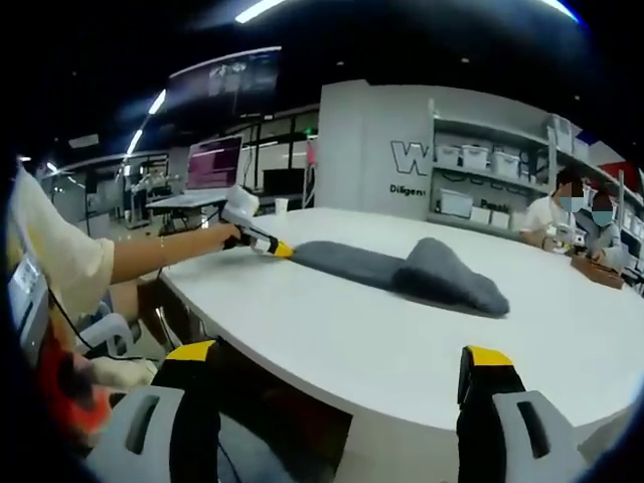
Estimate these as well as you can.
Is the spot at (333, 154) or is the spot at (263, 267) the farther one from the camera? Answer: The spot at (333, 154).
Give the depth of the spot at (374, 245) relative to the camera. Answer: 0.65 m.
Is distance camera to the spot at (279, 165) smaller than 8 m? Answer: Yes.
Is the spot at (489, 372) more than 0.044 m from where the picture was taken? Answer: Yes.
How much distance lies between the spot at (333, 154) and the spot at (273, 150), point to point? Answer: 1.98 m.
